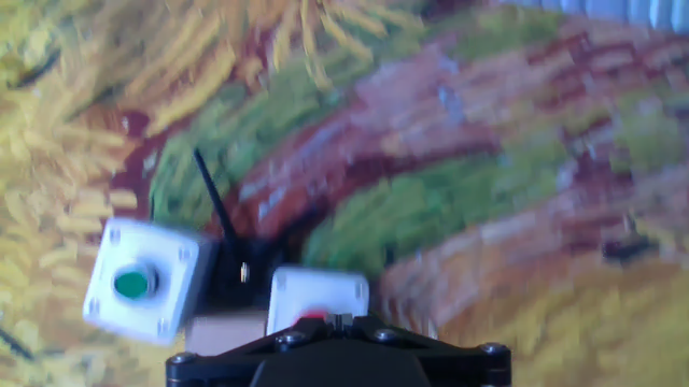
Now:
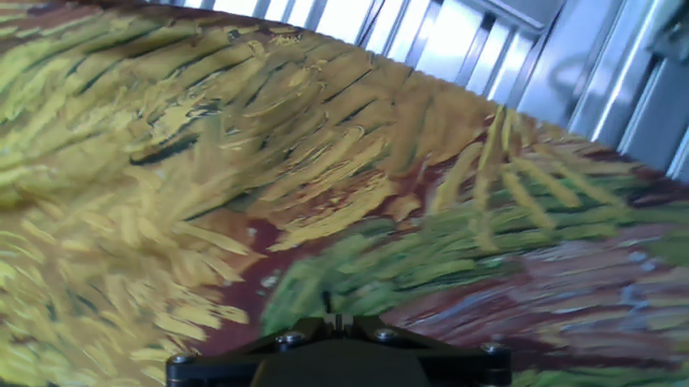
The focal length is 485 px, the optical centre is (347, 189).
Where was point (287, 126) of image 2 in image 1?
[136, 25]
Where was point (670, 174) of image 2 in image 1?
out of view
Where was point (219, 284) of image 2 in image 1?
[106, 178]
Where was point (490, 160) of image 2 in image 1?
[309, 10]
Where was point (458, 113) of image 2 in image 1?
out of view
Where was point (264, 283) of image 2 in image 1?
[146, 166]
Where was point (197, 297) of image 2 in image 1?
[90, 192]
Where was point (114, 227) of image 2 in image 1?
[4, 148]
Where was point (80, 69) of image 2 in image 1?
out of view
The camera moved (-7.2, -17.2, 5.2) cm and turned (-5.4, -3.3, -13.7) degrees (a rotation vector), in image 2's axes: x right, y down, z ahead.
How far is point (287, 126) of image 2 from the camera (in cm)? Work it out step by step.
Match in image 1: (136, 25)
Lens distortion: small
Without the rotation = (136, 25) rotated by (5.4, 3.3, 13.7) degrees = (211, -67)
Disparity in y = -67 - 126 = -193 px
Pixels from centre = -67 - 189 = -256 px
Depth = (focal length · move down - pixels from centre · move ahead) / disparity = (485 · (-17.2) - (-256) · 5.2) / (-193) = (-8342 - (-1331.2)) / (-193) = -7010.8 / (-193) = 36.3 cm
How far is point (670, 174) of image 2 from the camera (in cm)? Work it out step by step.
Match in image 1: out of view, so can't triangulate
Depth by eye ≈ 34.9 cm
